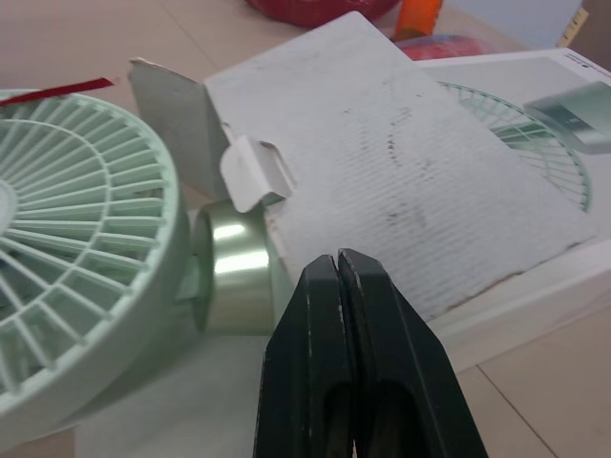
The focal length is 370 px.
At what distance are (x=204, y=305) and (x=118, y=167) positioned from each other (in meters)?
0.059

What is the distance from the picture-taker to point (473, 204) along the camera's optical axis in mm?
118

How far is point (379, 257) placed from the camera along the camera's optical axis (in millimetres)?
106

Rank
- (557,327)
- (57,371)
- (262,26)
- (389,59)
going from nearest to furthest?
(57,371)
(389,59)
(557,327)
(262,26)

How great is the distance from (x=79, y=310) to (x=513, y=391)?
18.5cm

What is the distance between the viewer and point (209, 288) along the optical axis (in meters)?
0.135

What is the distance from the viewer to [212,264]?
0.134 m

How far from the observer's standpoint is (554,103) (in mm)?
221

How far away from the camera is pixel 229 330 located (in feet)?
0.481

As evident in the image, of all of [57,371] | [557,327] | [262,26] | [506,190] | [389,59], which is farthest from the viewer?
[262,26]

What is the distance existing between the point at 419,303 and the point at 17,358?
0.107 metres

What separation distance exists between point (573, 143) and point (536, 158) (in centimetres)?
3.2

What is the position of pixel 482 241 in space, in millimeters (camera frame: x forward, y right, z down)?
(110, 51, 4)

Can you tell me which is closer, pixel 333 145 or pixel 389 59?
pixel 333 145

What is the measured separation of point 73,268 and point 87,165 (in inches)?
1.73

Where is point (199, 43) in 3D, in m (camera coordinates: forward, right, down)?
(0.382, -0.110, -0.188)

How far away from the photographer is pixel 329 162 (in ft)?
0.421

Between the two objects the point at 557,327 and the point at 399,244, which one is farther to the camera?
the point at 557,327

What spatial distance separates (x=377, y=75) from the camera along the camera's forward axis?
0.162m

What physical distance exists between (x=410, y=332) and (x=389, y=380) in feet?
0.036

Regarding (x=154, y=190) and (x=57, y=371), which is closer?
(x=57, y=371)

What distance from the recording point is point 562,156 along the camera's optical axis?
0.622ft

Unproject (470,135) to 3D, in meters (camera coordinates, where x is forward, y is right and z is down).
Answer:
(0.137, 0.059, -0.034)
